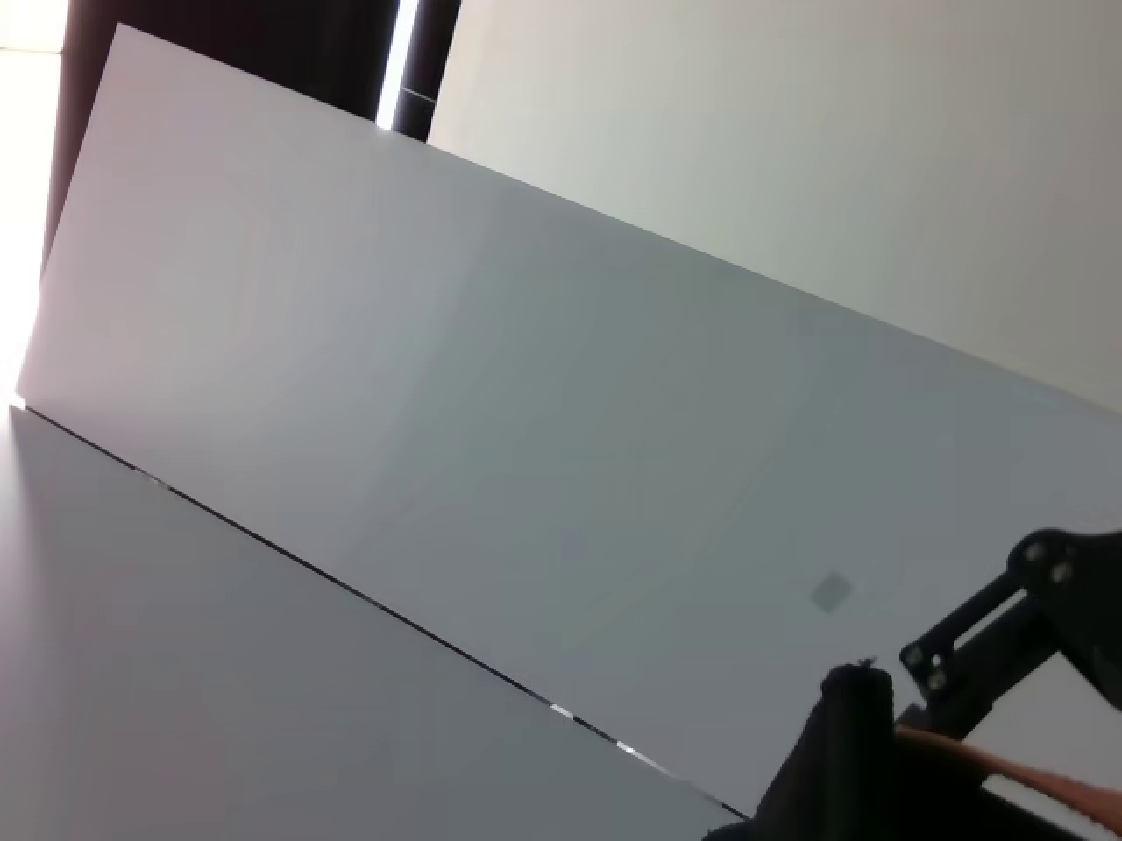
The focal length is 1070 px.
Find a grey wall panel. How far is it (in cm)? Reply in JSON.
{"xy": [526, 384], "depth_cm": 79.7}
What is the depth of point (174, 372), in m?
0.914
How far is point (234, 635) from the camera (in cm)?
77.8
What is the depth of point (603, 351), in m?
0.771
